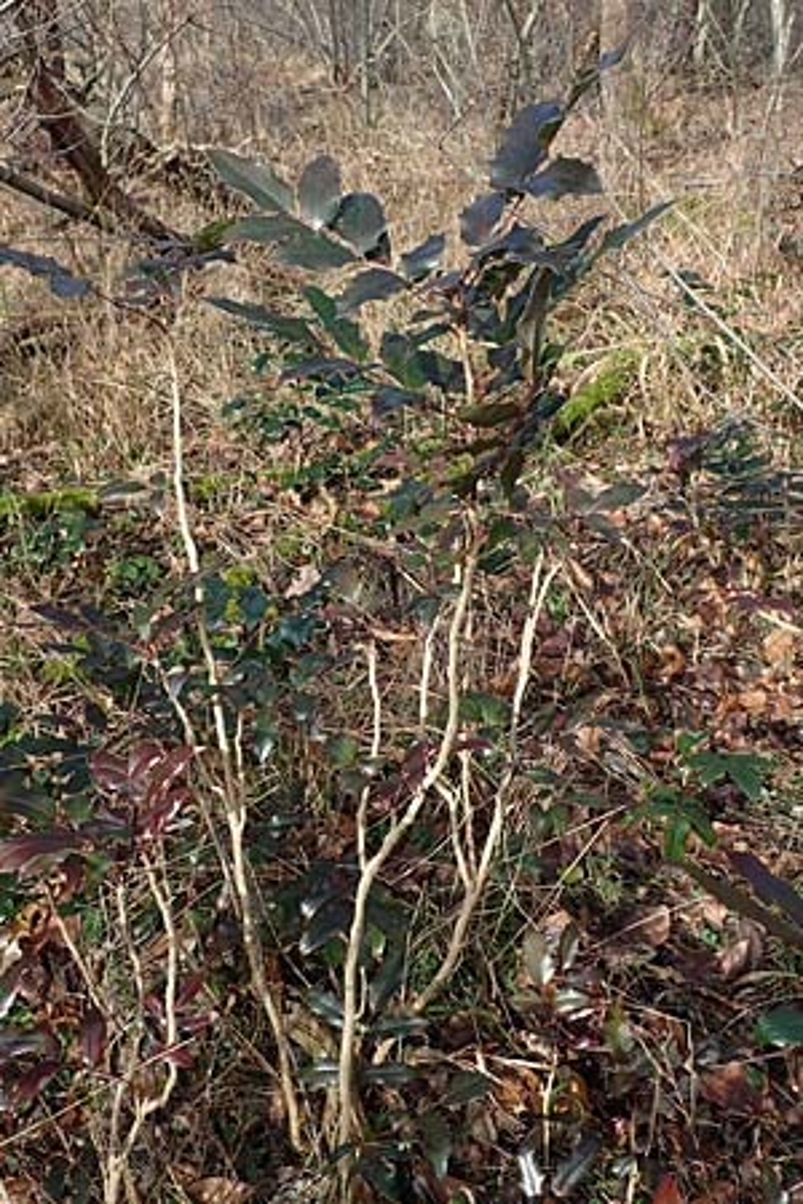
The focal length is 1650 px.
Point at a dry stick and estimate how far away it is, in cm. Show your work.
Location: (234, 787)
Edges: (169, 346), (298, 1149)
Span in pixels = √((298 - 169)² + (1149 - 346)²) = 813 px
Real span ≈ 63.0 cm
Depth = focal length · real span / span in pixels = 1650 · 63.0 / 813 = 127.9 cm
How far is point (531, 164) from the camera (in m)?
1.007
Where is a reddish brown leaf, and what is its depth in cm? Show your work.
Location: (734, 1090)
Edges: (702, 1074), (766, 1106)
Span in pixels = √((766 - 702)² + (1106 - 1074)²) = 72 px
Real span ≈ 5.9 cm
Depth = focal length · real span / span in pixels = 1650 · 5.9 / 72 = 135.2 cm
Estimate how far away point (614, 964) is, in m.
1.489
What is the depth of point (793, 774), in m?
1.819
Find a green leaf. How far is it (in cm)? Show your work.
Location: (525, 145)
Edges: (499, 185), (552, 103)
Span in pixels = √((552 - 499)² + (185 - 103)²) = 98 px
Real span ≈ 6.0 cm
Depth = focal length · real span / span in pixels = 1650 · 6.0 / 98 = 101.0 cm
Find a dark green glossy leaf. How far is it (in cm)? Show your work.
Location: (269, 319)
Edges: (207, 298), (317, 341)
Span in pixels = √((317 - 207)² + (341 - 298)²) = 118 px
Real span ≈ 7.4 cm
Depth = focal length · real span / span in pixels = 1650 · 7.4 / 118 = 103.5 cm
